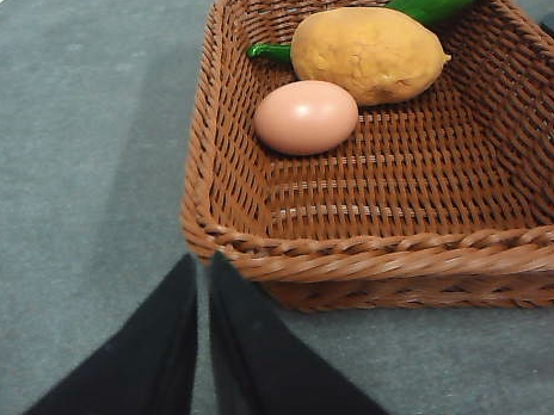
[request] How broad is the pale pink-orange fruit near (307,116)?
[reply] About 6.0 centimetres.
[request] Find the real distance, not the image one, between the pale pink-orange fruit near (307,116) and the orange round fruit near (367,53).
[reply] Somewhere around 5.8 centimetres.
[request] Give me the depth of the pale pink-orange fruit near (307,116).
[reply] Approximately 30.1 centimetres.
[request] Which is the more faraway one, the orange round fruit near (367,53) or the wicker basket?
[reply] The orange round fruit is more distant.
